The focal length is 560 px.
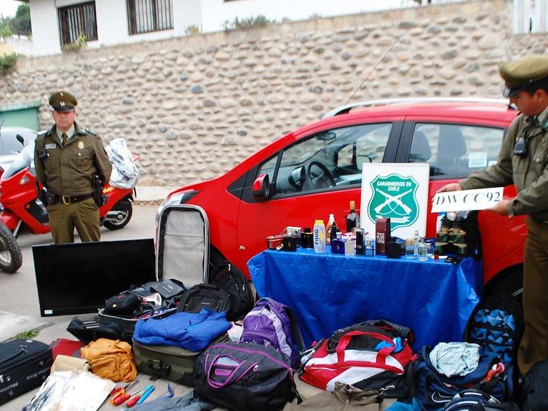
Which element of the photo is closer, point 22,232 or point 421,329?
point 421,329

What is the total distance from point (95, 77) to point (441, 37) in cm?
726

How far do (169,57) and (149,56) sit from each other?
20.1 inches

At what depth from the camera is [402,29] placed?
905 centimetres

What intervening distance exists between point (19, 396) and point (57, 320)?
149 cm

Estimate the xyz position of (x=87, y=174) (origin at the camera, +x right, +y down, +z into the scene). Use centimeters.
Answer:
(-179, -30, 551)

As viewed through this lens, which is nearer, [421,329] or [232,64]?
[421,329]

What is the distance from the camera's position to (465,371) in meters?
3.26

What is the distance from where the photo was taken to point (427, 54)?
888 centimetres

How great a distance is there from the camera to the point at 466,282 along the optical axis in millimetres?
3514

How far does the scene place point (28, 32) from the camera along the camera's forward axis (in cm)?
3516

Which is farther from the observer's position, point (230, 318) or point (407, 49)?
point (407, 49)

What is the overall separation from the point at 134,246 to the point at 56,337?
103 cm

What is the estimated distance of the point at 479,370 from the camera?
128 inches

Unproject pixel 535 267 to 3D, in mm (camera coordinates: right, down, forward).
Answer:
(1585, 375, 3284)

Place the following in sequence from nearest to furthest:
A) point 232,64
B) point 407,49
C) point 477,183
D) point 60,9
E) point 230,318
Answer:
1. point 477,183
2. point 230,318
3. point 407,49
4. point 232,64
5. point 60,9

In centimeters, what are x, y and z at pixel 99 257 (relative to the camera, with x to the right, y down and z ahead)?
(-157, 47, 512)

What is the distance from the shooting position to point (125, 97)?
11.9 meters

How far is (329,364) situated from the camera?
370 centimetres

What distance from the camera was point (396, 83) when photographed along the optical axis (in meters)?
9.16

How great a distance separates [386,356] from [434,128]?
172 cm

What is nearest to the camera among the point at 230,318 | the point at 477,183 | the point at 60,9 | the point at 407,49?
the point at 477,183

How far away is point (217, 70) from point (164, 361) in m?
7.71
